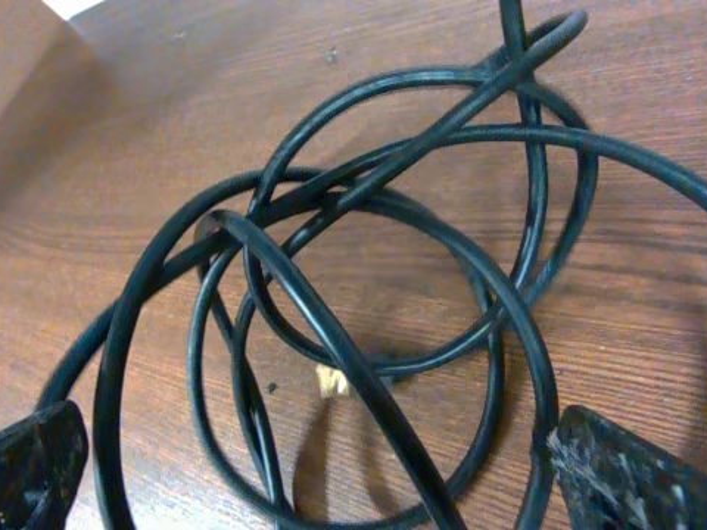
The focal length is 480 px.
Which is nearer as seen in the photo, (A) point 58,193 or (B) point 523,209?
(B) point 523,209

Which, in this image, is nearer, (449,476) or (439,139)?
(439,139)

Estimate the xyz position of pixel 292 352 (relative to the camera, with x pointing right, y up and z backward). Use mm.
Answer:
(-30, -42, -227)

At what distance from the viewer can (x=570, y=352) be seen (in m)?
0.172

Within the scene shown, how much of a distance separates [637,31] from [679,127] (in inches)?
2.40

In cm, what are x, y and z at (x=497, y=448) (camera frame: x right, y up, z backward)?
(4.9, -6.3, -16.8)

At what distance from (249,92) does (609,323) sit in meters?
0.301

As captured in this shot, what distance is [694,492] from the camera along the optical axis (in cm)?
6.6

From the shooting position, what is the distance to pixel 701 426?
147mm

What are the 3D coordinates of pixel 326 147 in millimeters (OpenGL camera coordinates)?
(-17, 71, -289)

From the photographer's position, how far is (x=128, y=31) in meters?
0.586

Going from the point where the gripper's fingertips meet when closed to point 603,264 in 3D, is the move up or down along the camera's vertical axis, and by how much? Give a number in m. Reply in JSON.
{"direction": "up", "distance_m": 0.035}

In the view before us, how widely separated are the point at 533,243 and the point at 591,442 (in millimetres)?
107

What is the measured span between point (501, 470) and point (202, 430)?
12.7cm

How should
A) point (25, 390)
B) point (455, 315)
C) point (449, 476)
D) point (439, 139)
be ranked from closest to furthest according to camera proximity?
point (439, 139) → point (449, 476) → point (455, 315) → point (25, 390)

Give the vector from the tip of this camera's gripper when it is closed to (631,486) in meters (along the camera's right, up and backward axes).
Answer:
(0.050, 0.000, 0.018)

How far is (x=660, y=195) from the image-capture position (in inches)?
7.27

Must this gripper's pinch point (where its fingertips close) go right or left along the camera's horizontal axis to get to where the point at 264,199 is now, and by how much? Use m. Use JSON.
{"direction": "left", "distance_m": 0.021}

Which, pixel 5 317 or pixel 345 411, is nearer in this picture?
pixel 345 411

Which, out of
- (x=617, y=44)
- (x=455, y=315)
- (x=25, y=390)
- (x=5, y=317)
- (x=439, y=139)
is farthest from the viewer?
(x=5, y=317)

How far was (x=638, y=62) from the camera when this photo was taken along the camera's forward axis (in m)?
0.217

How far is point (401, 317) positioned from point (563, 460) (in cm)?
11.7

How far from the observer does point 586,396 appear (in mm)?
164

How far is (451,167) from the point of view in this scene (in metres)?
0.237

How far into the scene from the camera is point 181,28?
1.645 ft

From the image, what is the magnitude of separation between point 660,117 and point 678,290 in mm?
78

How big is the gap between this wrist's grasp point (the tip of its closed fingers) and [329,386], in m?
0.116
